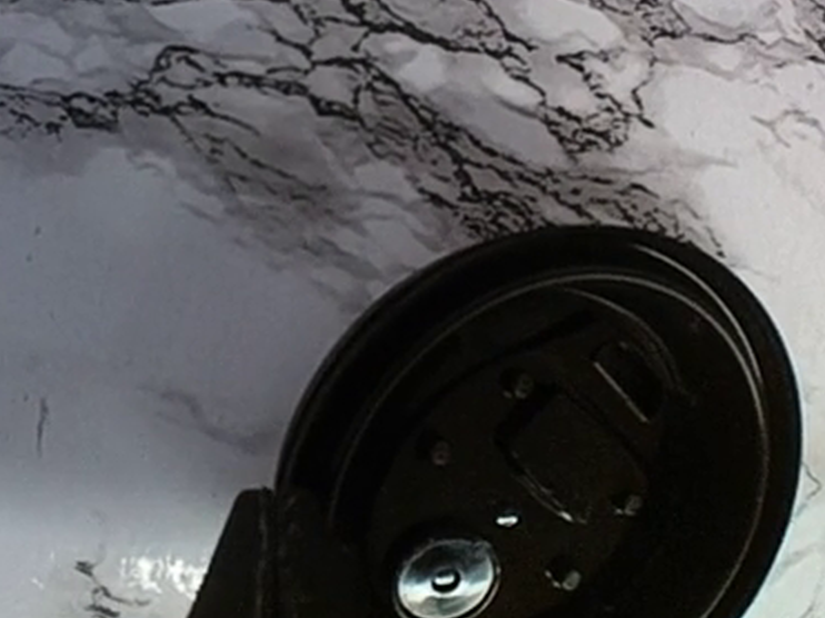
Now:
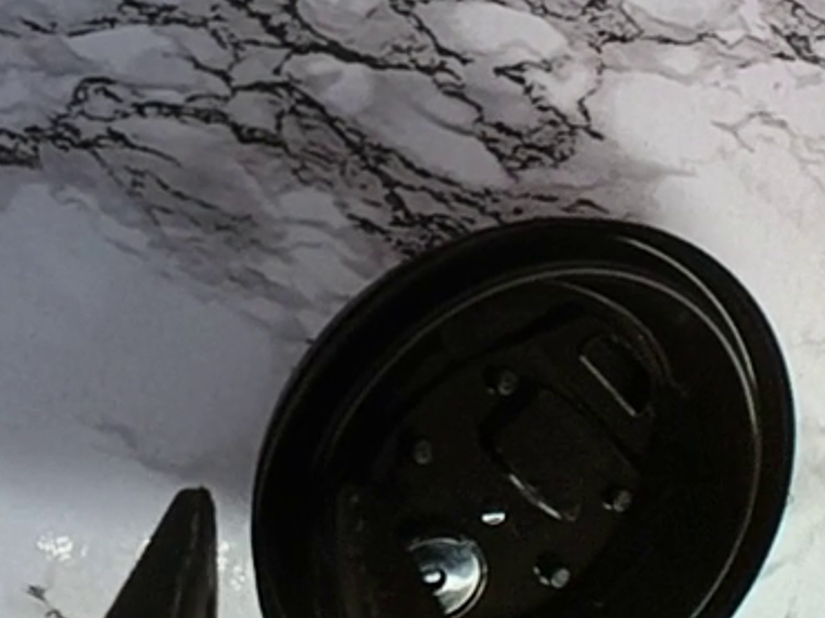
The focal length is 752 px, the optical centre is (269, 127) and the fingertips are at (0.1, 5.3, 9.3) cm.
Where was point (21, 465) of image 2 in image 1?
[79, 435]
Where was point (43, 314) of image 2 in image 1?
[113, 278]
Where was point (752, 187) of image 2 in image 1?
[787, 180]
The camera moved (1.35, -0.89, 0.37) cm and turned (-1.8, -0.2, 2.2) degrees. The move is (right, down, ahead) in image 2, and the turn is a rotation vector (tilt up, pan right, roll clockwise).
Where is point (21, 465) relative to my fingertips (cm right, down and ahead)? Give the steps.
In image 1: (79, 435)
Lens distortion: too large to triangulate
Depth ~ 12.0 cm
Right of the camera ~ -4.4 cm
Down from the camera ~ 6.0 cm
From the fingertips = (right, down, depth) - fingertips = (-4.4, 6.0, 12.0) - (0.1, 5.3, 9.3) = (-4.5, 0.7, 2.7) cm
If I closed now, would that point be between the fingertips? no
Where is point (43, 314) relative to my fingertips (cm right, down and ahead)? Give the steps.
In image 1: (113, 278)
Lens distortion: too large to triangulate
Depth ~ 12.1 cm
Right of the camera ~ -3.8 cm
Down from the camera ~ 3.2 cm
From the fingertips = (right, down, depth) - fingertips = (-3.8, 3.2, 12.1) - (0.1, 5.3, 9.3) = (-3.9, -2.1, 2.8) cm
If I closed now, would that point be between the fingertips? no
